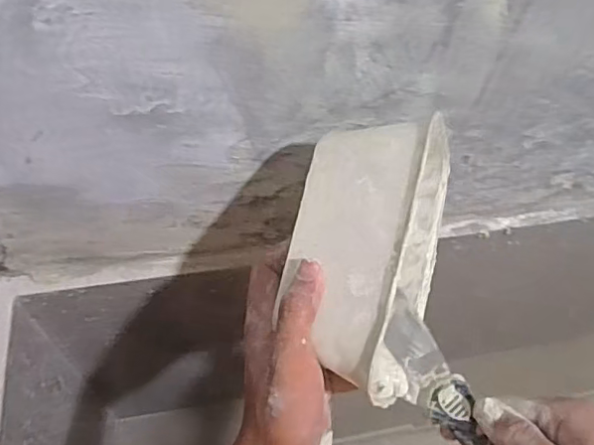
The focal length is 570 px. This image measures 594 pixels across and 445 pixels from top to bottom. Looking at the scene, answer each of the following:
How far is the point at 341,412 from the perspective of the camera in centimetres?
142.4

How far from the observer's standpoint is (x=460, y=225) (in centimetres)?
57.2

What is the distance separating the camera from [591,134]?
490mm

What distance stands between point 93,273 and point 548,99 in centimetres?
41.1

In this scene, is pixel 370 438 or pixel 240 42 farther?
pixel 370 438

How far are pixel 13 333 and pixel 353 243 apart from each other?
329mm

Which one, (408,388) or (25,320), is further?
(25,320)

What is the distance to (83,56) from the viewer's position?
0.321m

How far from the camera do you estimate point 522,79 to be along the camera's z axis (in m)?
0.411

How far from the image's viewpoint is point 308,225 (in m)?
0.355

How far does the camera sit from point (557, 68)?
16.04 inches

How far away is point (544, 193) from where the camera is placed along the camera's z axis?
0.557 metres

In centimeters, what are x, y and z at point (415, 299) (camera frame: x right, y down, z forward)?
(8.7, 5.6, 41.4)

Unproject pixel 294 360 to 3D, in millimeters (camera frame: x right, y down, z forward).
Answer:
(-1, 77, 317)

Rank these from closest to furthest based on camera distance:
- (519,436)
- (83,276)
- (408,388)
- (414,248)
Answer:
(519,436) < (408,388) < (414,248) < (83,276)

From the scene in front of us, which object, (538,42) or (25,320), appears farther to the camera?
(25,320)

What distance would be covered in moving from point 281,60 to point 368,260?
134 mm

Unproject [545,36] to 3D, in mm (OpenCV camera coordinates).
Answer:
(165, -124, 377)

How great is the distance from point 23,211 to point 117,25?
193 mm

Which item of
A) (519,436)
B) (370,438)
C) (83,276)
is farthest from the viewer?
(370,438)

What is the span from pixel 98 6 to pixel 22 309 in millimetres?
323

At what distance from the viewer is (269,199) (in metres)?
0.475

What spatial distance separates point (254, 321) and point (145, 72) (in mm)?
170
